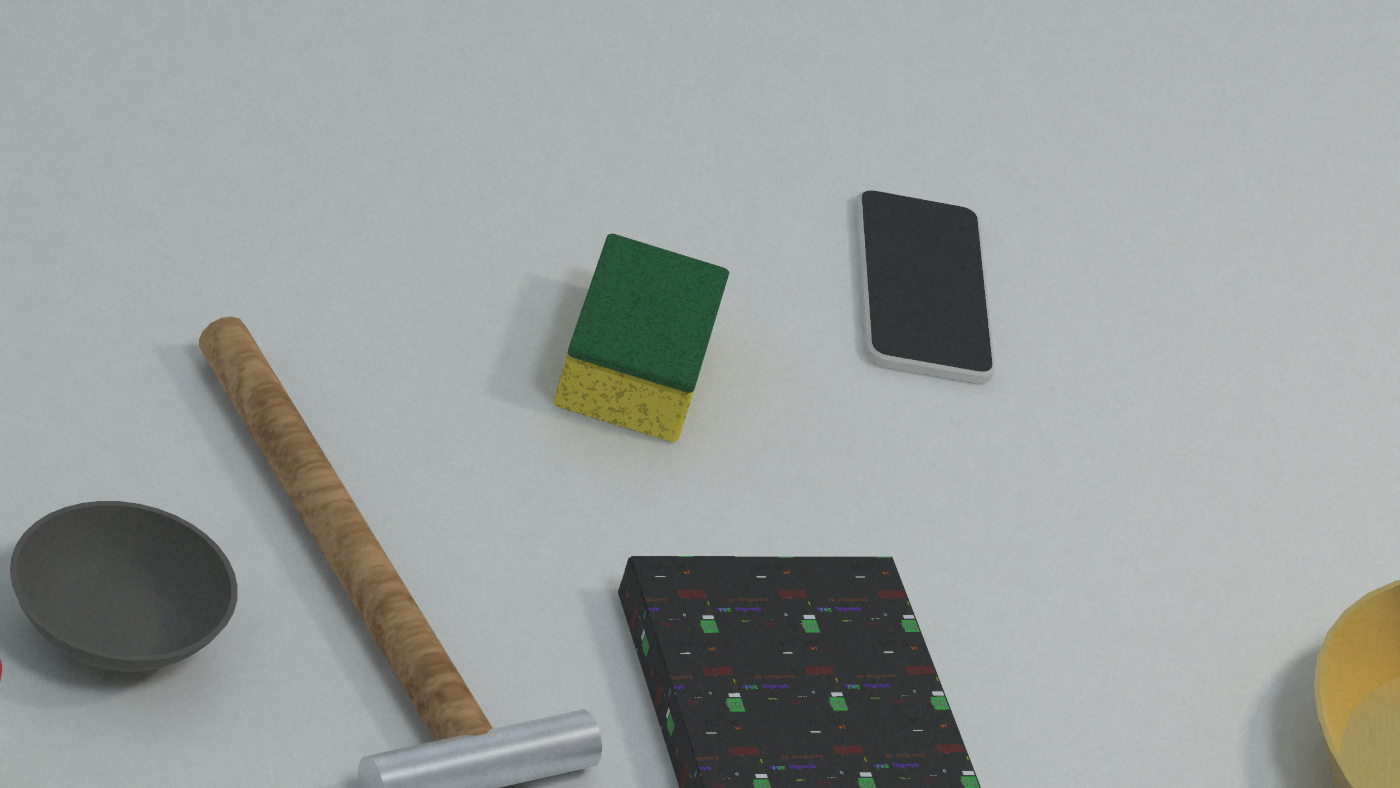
Planning a pinch grasp: is the sponge narrower than the 0.4ft finger gap? (yes/no) yes
When you look at this picture and think about how far things are from the camera, which would you say is nearer, the phone or the hammer? the hammer
How long would a straight line from the sponge at (641, 338) to the bowl at (123, 584) be? I need it in feet. Round it. approx. 1ft
